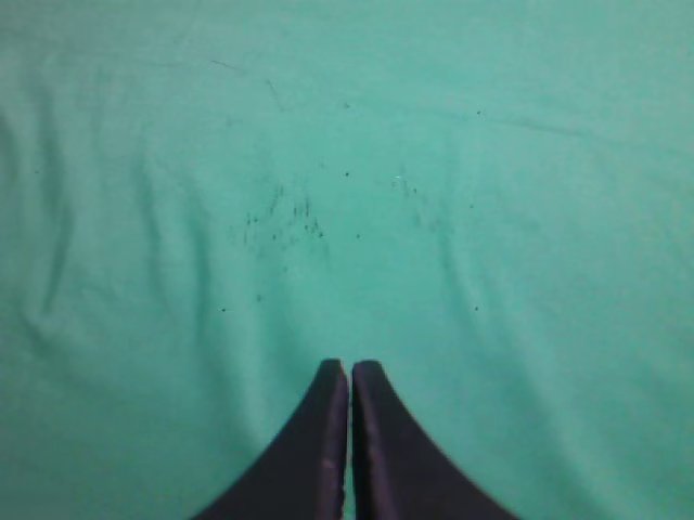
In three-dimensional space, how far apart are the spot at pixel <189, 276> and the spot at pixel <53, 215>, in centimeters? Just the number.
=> 10.5
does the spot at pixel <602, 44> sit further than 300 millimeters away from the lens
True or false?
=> true
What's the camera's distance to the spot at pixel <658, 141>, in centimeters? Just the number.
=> 32.5
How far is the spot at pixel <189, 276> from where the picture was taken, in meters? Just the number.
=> 0.311
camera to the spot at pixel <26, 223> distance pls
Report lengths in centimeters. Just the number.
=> 33.9
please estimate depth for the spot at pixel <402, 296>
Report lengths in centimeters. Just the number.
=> 29.6
